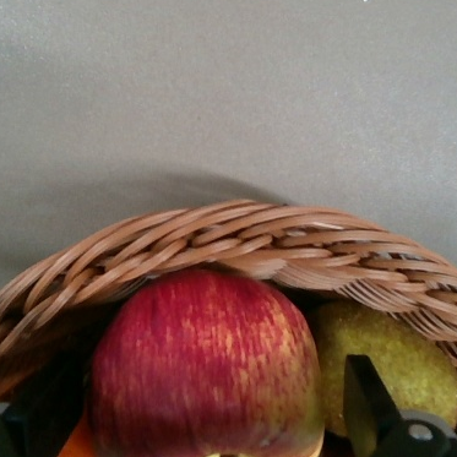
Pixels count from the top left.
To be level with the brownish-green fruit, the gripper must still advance 0.5 centimetres.
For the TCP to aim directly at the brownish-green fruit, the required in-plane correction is 6.6 centimetres to the right and 0.9 centimetres up.
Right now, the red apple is 4.7 centimetres from the gripper tips.
